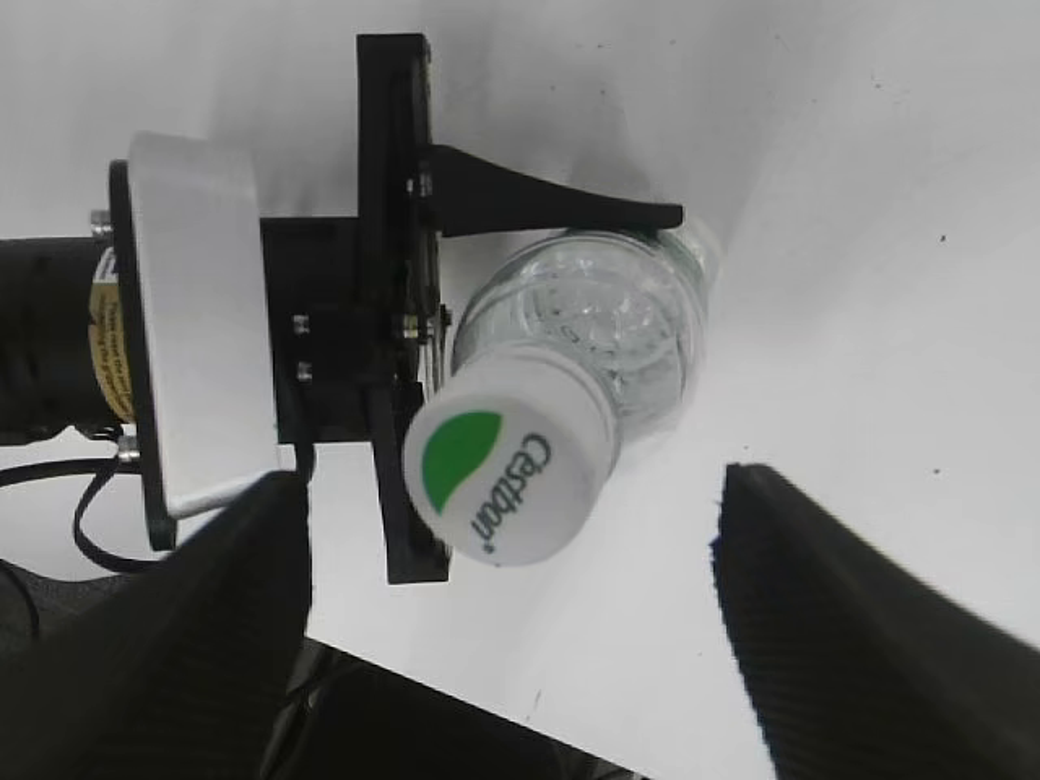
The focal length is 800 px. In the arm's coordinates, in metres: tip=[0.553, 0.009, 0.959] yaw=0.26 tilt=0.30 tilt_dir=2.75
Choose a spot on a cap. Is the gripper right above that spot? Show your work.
Cap: pixel (512, 460)
Where the gripper would land: (523, 512)
Error right in the picture ~ -0.002 m
Error up in the picture ~ 0.009 m
Picture right, in the arm's axes = (cos(yaw), sin(yaw)) = (cos(0.26), sin(0.26)) = (0.966, 0.257)
Picture up, in the arm's axes = (-sin(yaw), cos(yaw)) = (-0.257, 0.966)
Move = error right * picture right + error up * picture up = -0.002 * (0.966, 0.257) + 0.009 * (-0.257, 0.966) = (-0.004, 0.008) m
Target = tip + move = (0.553, 0.009) + (-0.004, 0.008) = (0.549, 0.017) m
Length of the move = sqrt((-0.004)**2 + 0.008**2) = 0.009 m
Lined up (within 0.02 m)? 0.009 < 0.02, so yes
